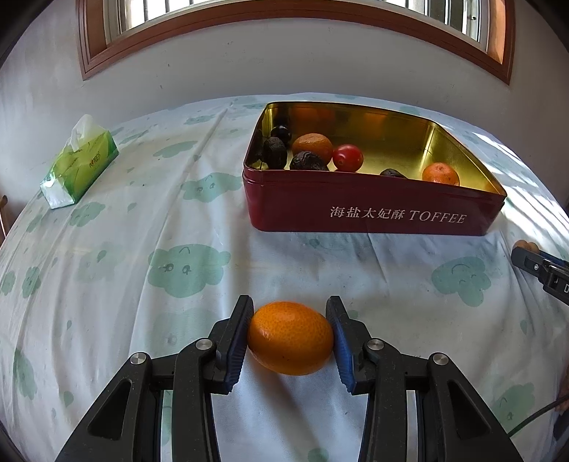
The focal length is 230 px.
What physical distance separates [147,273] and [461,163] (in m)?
0.336

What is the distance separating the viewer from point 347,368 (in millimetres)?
68

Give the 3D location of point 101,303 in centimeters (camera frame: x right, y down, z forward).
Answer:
(-14.0, 5.3, 12.4)

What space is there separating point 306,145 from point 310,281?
0.132 meters

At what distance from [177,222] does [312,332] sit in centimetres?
14.6

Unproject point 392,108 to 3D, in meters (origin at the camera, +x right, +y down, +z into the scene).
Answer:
(0.244, -0.285, 0.419)

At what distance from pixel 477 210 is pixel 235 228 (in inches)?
7.89

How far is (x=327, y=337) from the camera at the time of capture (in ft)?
0.298

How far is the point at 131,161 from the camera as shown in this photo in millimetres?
276

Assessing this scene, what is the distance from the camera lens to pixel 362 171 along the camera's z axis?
225 millimetres

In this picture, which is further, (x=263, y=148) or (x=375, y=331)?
(x=263, y=148)

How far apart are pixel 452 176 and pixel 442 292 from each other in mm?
118

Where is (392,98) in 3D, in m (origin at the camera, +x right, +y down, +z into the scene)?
(0.323, -0.409, 0.541)

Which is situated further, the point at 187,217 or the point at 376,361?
the point at 187,217

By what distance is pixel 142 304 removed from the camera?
0.126 meters

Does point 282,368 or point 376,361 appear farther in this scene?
point 282,368

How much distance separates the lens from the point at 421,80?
0.482 m

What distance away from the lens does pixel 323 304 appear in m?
0.127

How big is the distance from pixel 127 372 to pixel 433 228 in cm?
21.2

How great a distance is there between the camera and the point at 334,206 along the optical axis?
0.146 meters

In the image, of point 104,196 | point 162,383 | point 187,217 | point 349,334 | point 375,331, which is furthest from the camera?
point 104,196

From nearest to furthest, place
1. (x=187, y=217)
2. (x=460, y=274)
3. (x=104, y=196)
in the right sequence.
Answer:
(x=460, y=274) → (x=187, y=217) → (x=104, y=196)

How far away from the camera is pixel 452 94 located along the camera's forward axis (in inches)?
19.17
